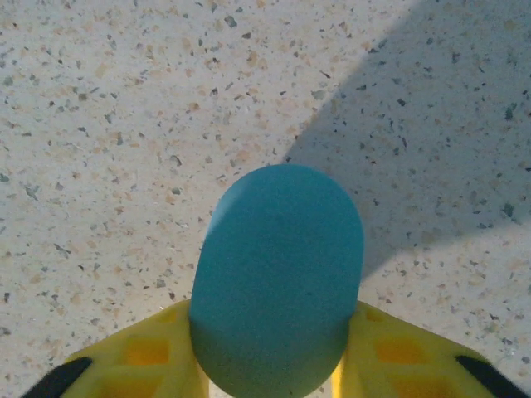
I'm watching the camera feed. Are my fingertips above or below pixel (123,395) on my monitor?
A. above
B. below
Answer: A
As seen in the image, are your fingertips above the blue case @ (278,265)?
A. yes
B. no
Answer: B
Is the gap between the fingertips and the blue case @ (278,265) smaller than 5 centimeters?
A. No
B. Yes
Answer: B
